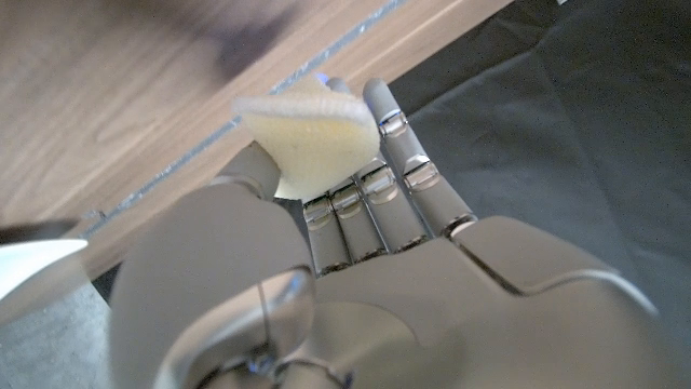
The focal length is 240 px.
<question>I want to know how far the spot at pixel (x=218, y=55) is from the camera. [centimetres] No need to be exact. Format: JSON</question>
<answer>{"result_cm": 15}</answer>
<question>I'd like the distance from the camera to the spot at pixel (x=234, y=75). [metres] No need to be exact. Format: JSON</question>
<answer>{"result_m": 0.18}</answer>
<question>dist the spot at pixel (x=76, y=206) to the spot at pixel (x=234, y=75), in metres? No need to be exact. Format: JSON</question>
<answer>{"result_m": 0.20}</answer>
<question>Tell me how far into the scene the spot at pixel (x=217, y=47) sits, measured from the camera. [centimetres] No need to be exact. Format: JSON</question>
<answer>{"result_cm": 14}</answer>
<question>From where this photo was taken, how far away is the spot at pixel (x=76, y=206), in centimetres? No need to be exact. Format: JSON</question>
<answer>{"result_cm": 23}</answer>
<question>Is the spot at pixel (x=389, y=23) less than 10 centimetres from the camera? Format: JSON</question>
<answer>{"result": false}</answer>
